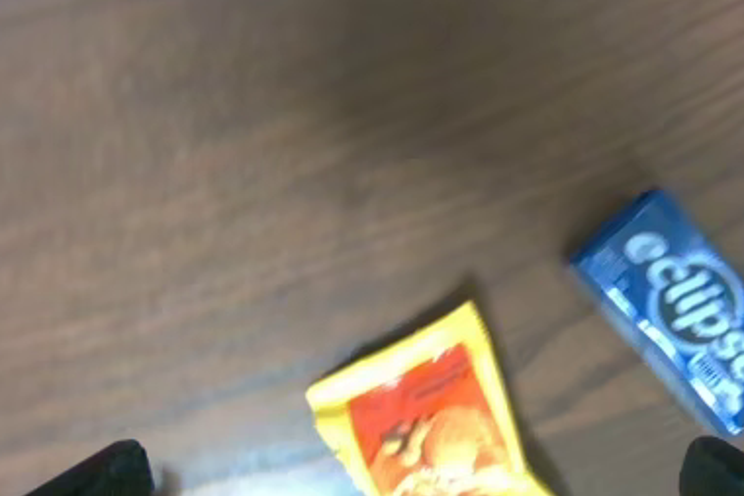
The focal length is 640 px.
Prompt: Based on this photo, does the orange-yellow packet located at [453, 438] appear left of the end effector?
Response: no

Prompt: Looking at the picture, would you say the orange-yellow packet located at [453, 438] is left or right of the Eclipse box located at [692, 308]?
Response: left

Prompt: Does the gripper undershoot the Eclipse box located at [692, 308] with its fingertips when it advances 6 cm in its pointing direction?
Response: yes

